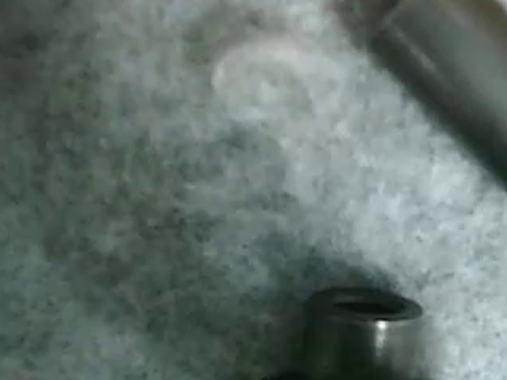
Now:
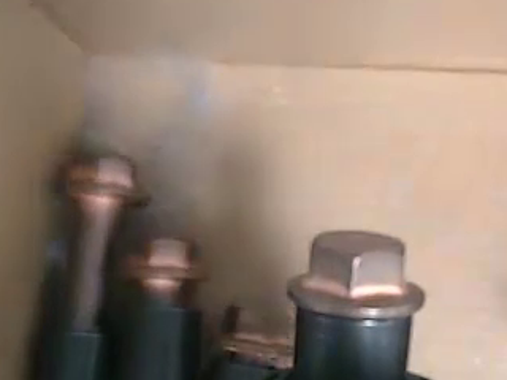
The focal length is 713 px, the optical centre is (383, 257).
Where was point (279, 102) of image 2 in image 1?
out of view
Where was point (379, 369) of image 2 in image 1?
moved
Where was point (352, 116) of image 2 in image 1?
out of view
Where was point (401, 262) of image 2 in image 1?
moved
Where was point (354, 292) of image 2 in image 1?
moved
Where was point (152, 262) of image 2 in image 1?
out of view
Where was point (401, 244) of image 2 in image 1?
moved
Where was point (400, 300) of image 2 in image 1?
moved
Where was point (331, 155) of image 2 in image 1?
out of view
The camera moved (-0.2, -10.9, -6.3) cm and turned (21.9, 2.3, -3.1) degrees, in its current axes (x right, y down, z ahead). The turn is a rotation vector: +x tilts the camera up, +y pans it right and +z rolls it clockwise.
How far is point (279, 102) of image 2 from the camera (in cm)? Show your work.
Same point in image 1: out of view, so can't triangulate
Depth by eye: about 18.5 cm
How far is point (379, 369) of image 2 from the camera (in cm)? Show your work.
Same point in image 1: it moved, so can't triangulate
Depth by eye: about 11.2 cm
